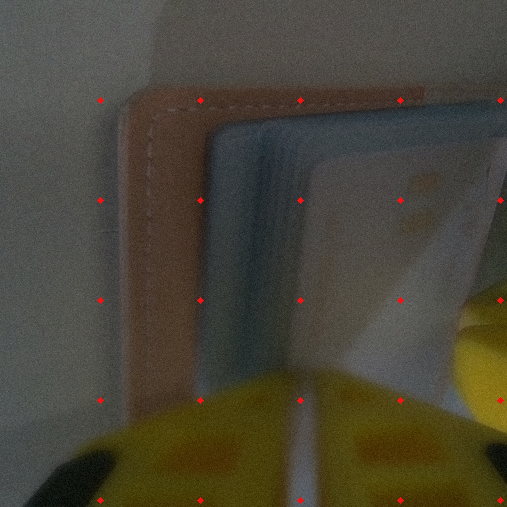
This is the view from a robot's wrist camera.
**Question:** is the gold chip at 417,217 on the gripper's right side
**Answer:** yes

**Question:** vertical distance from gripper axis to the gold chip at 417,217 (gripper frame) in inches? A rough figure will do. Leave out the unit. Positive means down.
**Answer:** -1

